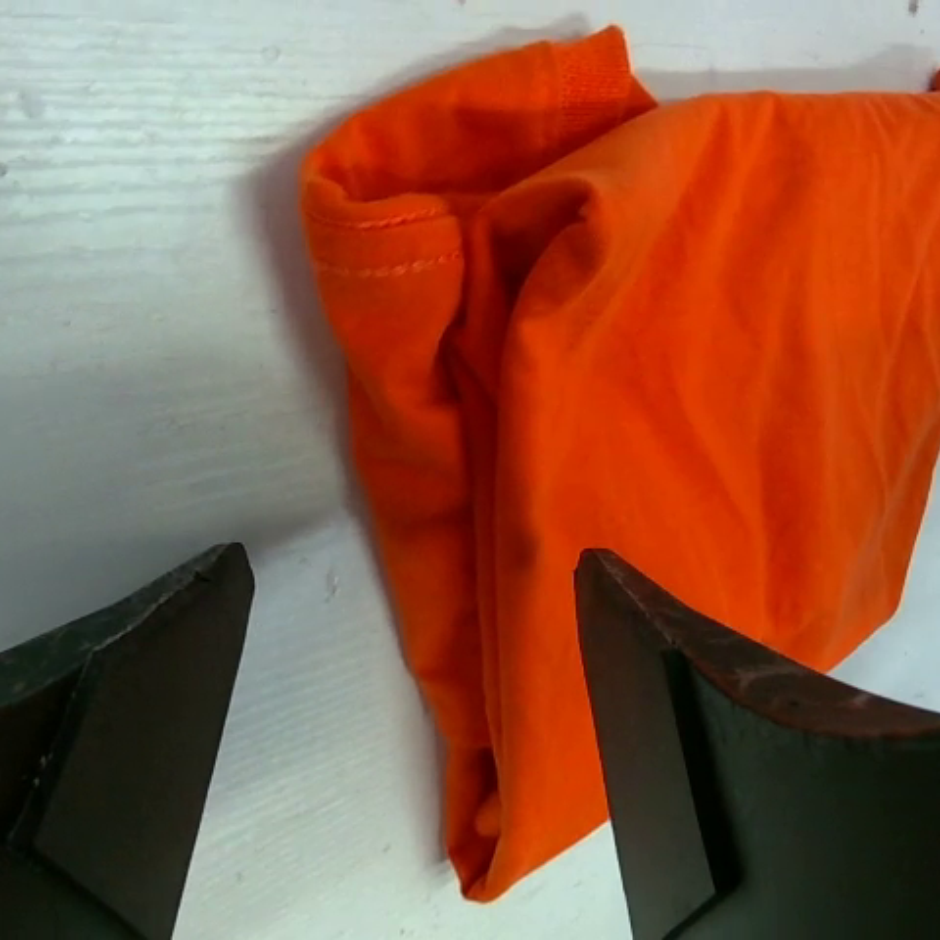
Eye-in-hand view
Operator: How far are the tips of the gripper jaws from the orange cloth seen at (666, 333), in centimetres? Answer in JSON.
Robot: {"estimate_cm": 8.3}
